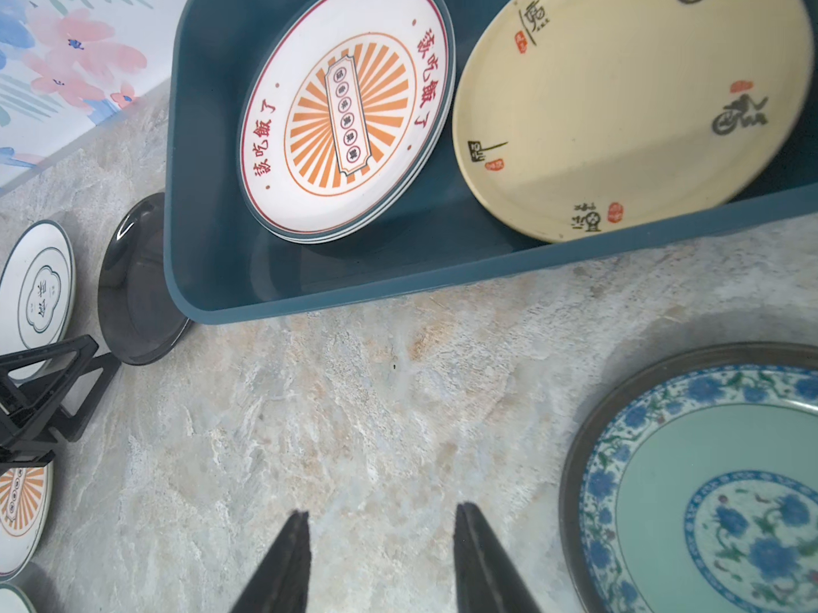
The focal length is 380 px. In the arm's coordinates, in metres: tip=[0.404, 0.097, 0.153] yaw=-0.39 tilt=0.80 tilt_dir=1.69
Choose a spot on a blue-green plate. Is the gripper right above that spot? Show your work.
Blue-green plate: at (769, 519)
Spot straight below the gripper: (491, 461)
Offset right in the image ≈ 0.115 m
Offset up in the image ≈ -0.014 m
Image right, in the arm's axes = (cos(yaw), sin(yaw)) = (cos(-0.39), sin(-0.39)) = (0.925, -0.380)
Image up, in the arm's axes = (-sin(yaw), cos(yaw)) = (0.380, 0.925)
Move = offset right × image right + offset up × image up = 0.115 × (0.925, -0.380) + (-0.014) × (0.380, 0.925) = (0.101, -0.057) m
Goal = tip + move = (0.404, 0.097) + (0.101, -0.057) = (0.505, 0.040) m
Distance to move = √(0.101² + (-0.057)²) = 0.116 m
Lined up (within 0.02 m)? 0.116 ≥ 0.02, so no
